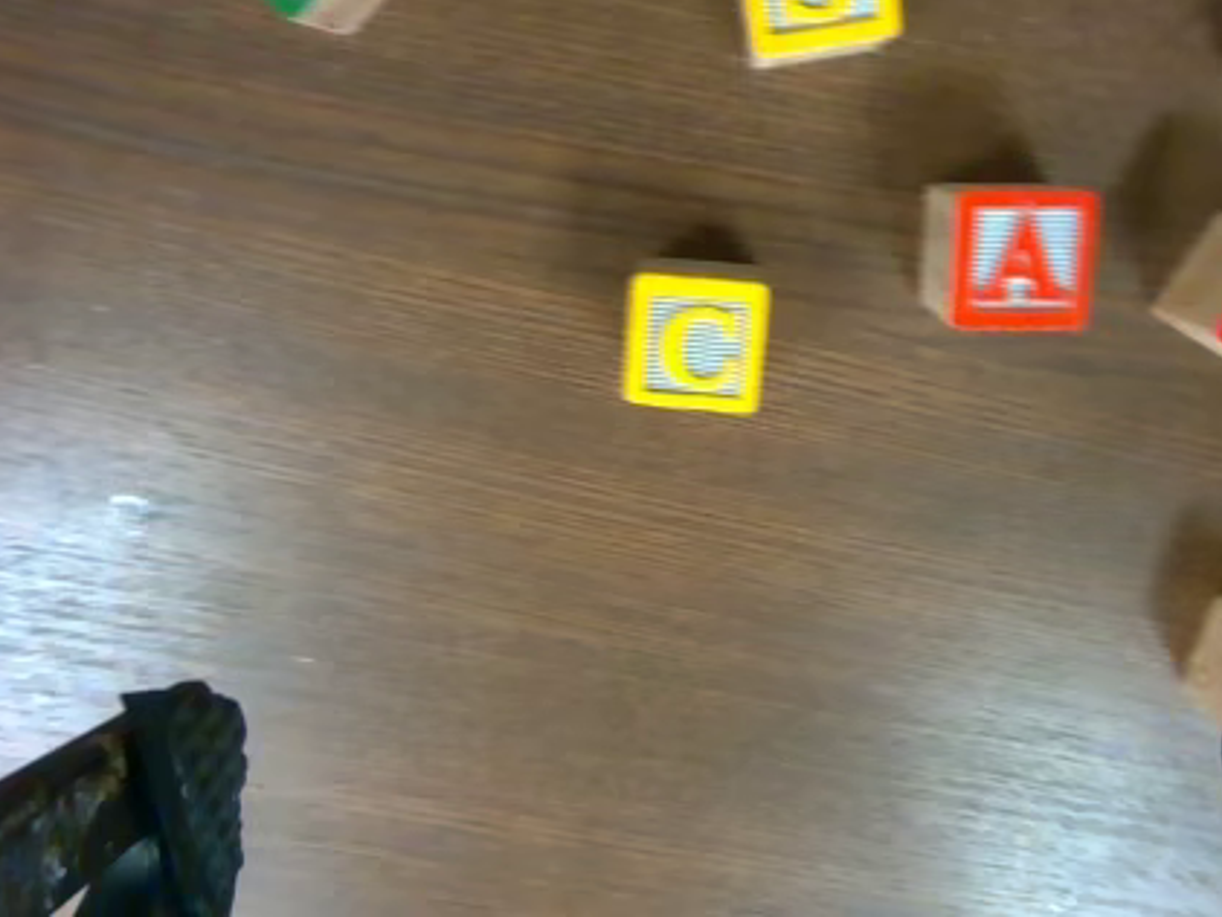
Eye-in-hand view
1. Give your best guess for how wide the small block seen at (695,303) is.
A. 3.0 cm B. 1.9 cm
A. 3.0 cm
